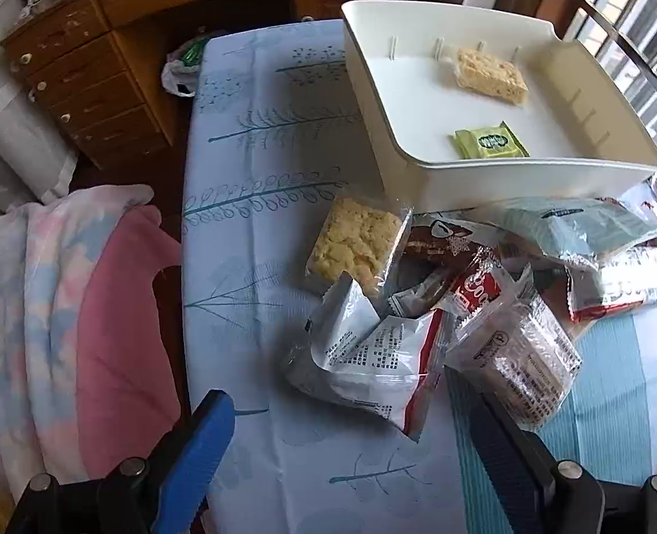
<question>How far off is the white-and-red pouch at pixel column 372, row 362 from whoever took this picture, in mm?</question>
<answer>Estimated at 216 mm.</answer>
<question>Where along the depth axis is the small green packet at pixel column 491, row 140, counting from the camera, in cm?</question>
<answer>About 31.6 cm from the camera.</answer>
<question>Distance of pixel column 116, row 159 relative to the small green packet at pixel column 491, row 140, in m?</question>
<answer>About 1.341 m.</answer>
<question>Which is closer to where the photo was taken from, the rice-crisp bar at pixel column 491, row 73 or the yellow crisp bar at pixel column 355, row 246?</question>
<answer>It looks like the yellow crisp bar is nearer.</answer>
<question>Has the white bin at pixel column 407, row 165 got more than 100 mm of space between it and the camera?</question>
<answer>Yep.</answer>
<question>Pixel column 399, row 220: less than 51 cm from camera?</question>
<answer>Yep.</answer>
